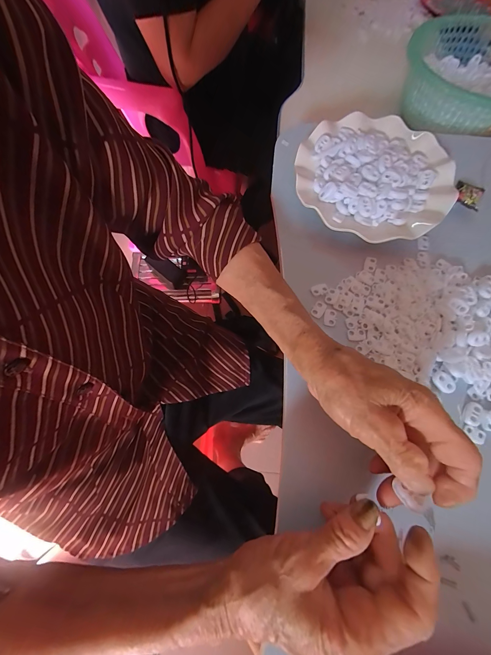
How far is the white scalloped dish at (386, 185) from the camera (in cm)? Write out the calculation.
Edges: (295, 177), (455, 177)
Real size ≈ 18.5 cm
Size in the image = 455 − 295 = 160 px
Focal length ≈ 270 px
Depth = focal length × real size / size in the image = 270 × 18.5 / 160 = 31.2 cm
